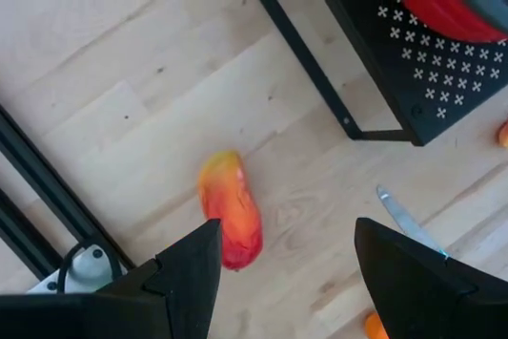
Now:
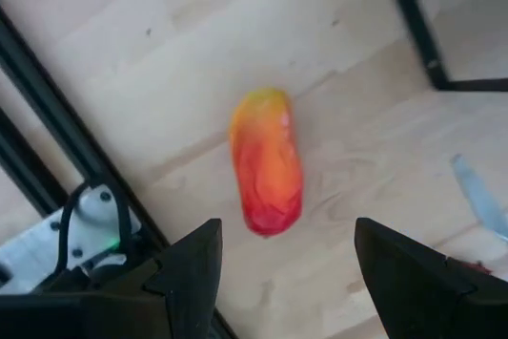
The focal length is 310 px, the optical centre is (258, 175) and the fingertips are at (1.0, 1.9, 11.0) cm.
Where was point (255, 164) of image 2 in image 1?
[221, 210]
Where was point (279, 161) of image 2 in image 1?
[240, 206]
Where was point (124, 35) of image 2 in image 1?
[107, 122]
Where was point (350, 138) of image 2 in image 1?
[294, 182]
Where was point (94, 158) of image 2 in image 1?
[86, 222]
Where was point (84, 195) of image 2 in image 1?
[77, 255]
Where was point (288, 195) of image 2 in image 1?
[249, 232]
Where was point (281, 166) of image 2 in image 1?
[242, 210]
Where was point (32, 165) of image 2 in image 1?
[29, 234]
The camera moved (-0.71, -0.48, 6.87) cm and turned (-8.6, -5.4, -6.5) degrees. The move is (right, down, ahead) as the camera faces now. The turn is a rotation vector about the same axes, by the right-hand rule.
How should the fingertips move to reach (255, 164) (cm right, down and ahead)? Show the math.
Match in image 1: (221, 210)
Lens distortion: small
Corrected for the turn = (221, 210) rotated by (8.6, 5.4, 6.5) degrees = (249, 161)
Shift in x = 249 − 255 = -6 px, too small to triangulate
Estimated depth ≈ 23.2 cm
Right of the camera = (x − centre x) × depth ÷ focal length = (255 − 258) × 23.2 ÷ 310 = -0.2 cm
Down from the camera = (y − centre y) × depth ÷ focal length = (164 − 175) × 23.2 ÷ 310 = -0.8 cm
From the fingertips = (right, down, depth) − fingertips = (-0.2, -0.8, 23.2) − (1.0, 1.9, 11.0) = (-1.2, -2.7, 12.2) cm
If I closed now, would that point be between the fingertips? no
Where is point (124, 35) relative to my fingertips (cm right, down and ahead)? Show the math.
Match in image 1: (107, 122)
Lens distortion: small
Corrected for the turn = (107, 122) rotated by (8.6, 5.4, 6.5) degrees = (146, 60)
Shift in y = 60 − 35 = 25 px
Pixels from centre = 60 − 175 = -115 px
Depth = (focal length × move down − pixels from centre × move ahead) ÷ shift = (310 × (-0.48) − (-115) × 6.87) ÷ 25 = (-148.8 − (-790.05)) ÷ 25 = 641.25 ÷ 25 = 25.6 cm
Right of the camera = (x − centre x) × depth ÷ focal length = (124 − 258) × 25.6 ÷ 310 = -11.1 cm
Down from the camera = (y − centre y) × depth ÷ focal length = (35 − 175) × 25.6 ÷ 310 = -11.6 cm
From the fingertips = (right, down, depth) − fingertips = (-11.1, -11.6, 25.6) − (1.0, 1.9, 11.0) = (-12.1, -13.5, 14.6) cm
If I closed now, would that point be between the fingertips? no
